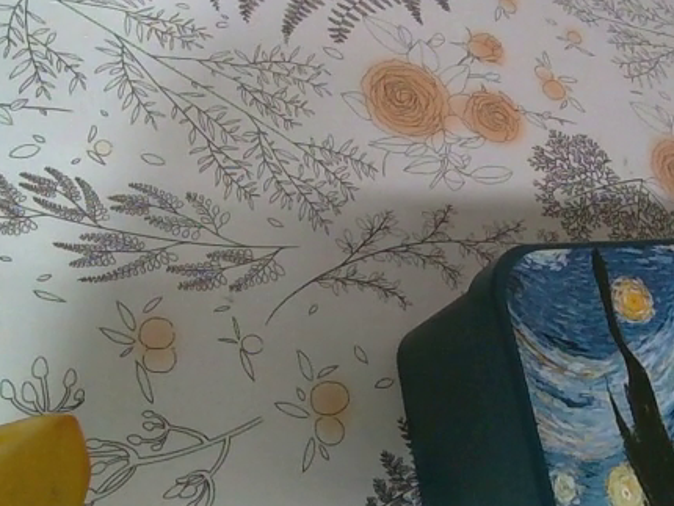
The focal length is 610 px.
Estimate depth: the spot at pixel 347,122.
Answer:
244 millimeters
Could you tell me how far apart the spot at pixel 356,36 and the spot at pixel 347,122 really are?
Answer:
47 millimeters
How far does the spot at pixel 662,39 lie from the point of view of this shot?
Answer:
324 millimeters
Figure out whether the spot at pixel 182,312 or the spot at pixel 235,19 is nearer the camera.
Answer:
the spot at pixel 182,312
How far back from the lens is the spot at pixel 356,36?
Answer:
262 millimeters
The spot at pixel 115,356 — depth?
Answer:
189 millimeters
What is the depth value of the spot at pixel 576,304?
Answer:
149 millimeters
